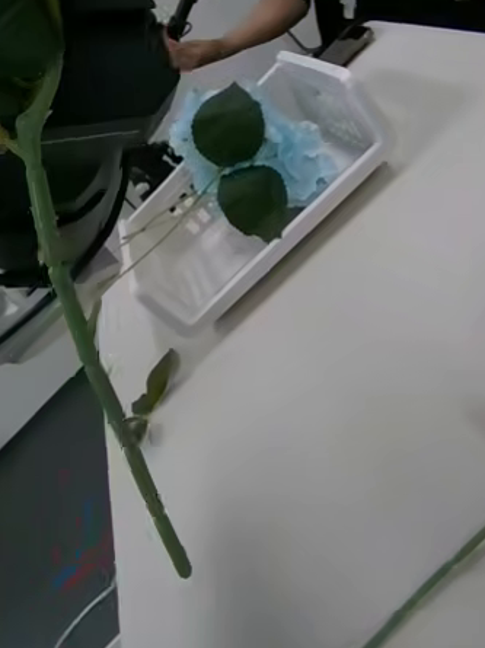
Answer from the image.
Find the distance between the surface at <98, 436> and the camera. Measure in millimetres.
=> 2504 millimetres.
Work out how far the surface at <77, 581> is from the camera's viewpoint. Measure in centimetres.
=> 199.6 centimetres.
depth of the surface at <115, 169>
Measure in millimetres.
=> 266 millimetres.
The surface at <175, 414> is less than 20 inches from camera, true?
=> No.
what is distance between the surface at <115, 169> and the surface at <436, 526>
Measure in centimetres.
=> 32.1 centimetres.
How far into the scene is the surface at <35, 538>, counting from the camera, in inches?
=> 93.2 inches.
